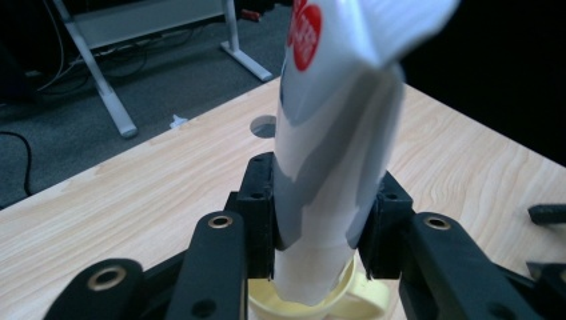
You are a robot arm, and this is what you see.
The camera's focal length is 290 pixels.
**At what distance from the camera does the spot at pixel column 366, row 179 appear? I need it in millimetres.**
67 millimetres

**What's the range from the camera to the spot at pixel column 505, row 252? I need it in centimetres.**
30.4 centimetres

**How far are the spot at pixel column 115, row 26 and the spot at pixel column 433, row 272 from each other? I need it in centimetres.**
164.7 centimetres

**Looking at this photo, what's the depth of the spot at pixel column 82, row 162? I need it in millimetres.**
1202 millimetres

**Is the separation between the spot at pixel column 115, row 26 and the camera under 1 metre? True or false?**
false

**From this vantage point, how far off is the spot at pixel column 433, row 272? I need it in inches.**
2.4 inches

